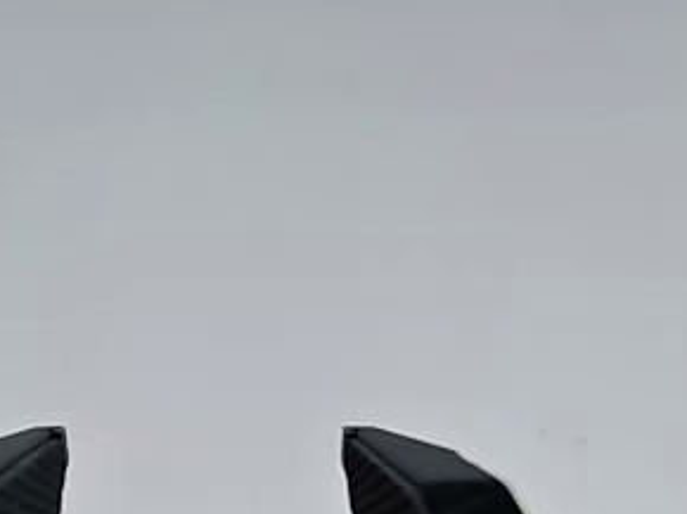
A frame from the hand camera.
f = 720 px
How far does the camera sit from point [396, 207]?
[A] 730 mm [B] 338 mm

[A]

What's the depth to point [432, 479]?
[A] 151 mm [B] 631 mm [C] 309 mm [D] 74 mm

[D]

Estimate the real-world distance between point [396, 207] and point [432, 479].
[A] 2323 mm [B] 1005 mm [C] 661 mm [D] 1528 mm

[C]

